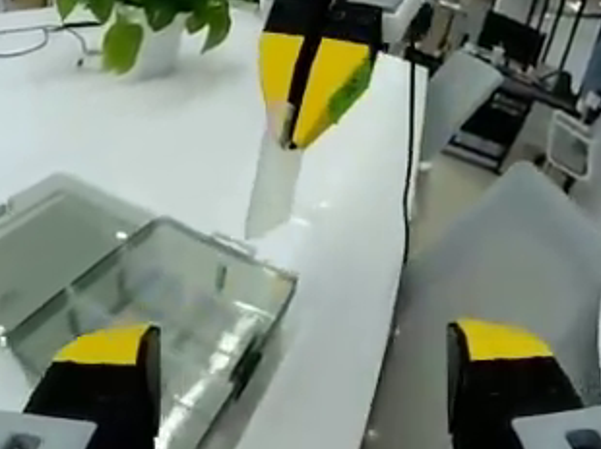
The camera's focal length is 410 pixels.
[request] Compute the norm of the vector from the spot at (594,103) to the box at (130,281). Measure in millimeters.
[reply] 3065
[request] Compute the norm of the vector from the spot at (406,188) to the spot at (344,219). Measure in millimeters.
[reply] 126
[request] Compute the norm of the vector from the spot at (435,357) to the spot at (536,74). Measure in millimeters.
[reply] 3486
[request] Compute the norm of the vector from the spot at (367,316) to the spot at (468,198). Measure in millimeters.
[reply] 2414
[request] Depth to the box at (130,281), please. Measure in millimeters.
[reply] 283
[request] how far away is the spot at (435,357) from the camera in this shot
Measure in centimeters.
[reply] 28.7
